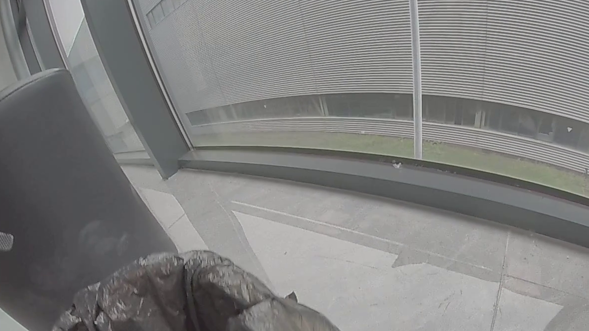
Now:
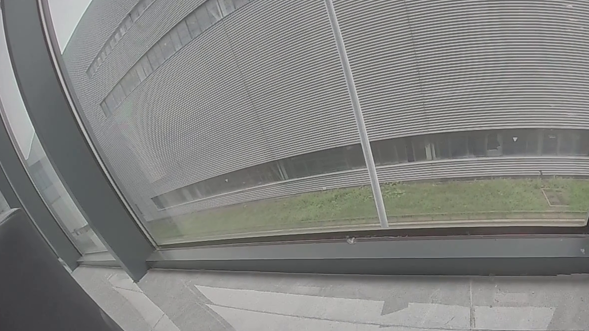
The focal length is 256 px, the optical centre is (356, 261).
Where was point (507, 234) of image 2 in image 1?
[554, 196]
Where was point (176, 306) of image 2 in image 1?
[203, 203]
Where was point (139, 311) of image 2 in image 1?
[164, 205]
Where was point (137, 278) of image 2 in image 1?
[167, 176]
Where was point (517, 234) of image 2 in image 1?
[564, 199]
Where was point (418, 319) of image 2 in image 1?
[451, 252]
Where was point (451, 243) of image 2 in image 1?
[498, 189]
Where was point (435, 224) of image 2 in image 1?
[485, 168]
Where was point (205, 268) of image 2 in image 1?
[239, 171]
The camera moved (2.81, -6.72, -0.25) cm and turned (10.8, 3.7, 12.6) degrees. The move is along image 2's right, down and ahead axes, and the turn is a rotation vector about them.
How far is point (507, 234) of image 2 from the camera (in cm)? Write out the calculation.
Match in image 1: (554, 196)
Lens distortion: too large to triangulate
Depth by eye ≈ 45.9 cm
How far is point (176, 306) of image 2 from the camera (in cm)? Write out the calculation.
Match in image 1: (203, 203)
Lens distortion: too large to triangulate
Depth by eye ≈ 63.1 cm
